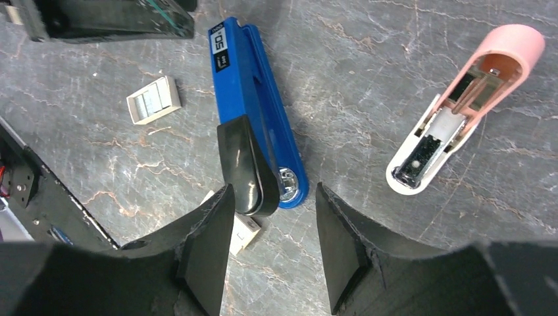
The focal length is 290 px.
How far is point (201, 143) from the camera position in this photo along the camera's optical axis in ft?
0.89

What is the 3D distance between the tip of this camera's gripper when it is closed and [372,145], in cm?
9.2

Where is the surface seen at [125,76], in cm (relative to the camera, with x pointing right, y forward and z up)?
(-16.5, 30.7, 9.0)

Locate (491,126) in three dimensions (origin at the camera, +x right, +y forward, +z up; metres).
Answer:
(0.131, 0.173, 0.020)

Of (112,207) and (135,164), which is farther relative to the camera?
(112,207)

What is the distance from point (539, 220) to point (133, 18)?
10.60 inches

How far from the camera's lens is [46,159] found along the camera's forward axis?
1.282ft

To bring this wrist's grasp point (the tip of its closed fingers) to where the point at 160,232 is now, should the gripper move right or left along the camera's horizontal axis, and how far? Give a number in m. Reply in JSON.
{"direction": "left", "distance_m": 0.034}

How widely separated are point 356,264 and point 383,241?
11 millimetres

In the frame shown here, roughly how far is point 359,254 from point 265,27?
0.685ft

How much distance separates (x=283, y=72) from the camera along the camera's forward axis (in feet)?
0.75

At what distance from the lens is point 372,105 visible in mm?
201

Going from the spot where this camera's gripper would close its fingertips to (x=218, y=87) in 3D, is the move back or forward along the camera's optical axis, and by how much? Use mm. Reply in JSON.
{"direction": "forward", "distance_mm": 51}

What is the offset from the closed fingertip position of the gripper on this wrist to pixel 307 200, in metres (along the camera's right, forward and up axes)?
(0.026, 0.081, -0.017)

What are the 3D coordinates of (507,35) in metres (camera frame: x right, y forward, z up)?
(0.093, 0.114, 0.050)

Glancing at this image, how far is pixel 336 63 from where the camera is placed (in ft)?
0.69

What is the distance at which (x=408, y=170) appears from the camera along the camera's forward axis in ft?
0.61

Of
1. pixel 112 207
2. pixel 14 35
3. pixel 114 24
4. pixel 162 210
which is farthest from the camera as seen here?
pixel 14 35

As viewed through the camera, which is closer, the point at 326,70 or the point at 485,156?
the point at 485,156

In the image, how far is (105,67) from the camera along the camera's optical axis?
31.9 cm

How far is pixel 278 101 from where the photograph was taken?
221mm

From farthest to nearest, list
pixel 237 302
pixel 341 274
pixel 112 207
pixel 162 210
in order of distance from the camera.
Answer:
pixel 112 207 > pixel 162 210 > pixel 237 302 > pixel 341 274

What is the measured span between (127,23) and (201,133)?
0.386 feet

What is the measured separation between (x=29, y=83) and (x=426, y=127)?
49.1 centimetres

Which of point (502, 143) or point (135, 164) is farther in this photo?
point (135, 164)

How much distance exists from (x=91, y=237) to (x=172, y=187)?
165 millimetres

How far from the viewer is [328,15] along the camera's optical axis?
0.21 meters
